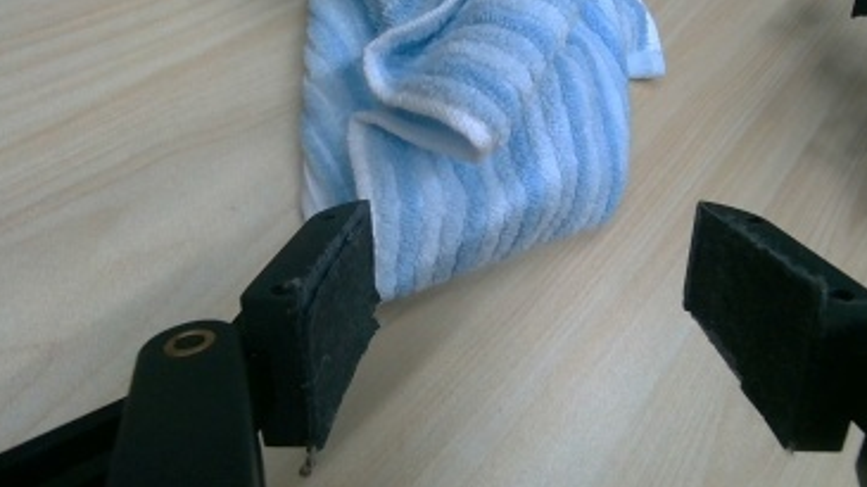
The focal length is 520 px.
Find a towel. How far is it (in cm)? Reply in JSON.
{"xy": [507, 72], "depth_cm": 13.2}
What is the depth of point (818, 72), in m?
0.283
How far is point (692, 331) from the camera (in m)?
0.190
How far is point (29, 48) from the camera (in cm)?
15.0
